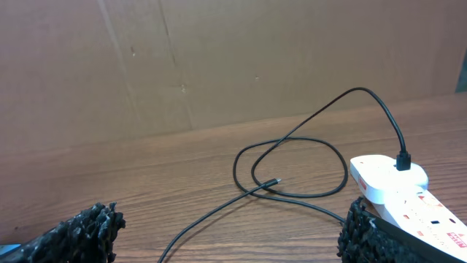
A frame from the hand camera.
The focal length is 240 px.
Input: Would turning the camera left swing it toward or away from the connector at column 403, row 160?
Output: Away from.
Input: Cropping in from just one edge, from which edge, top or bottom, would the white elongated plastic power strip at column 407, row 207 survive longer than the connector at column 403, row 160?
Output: Top.
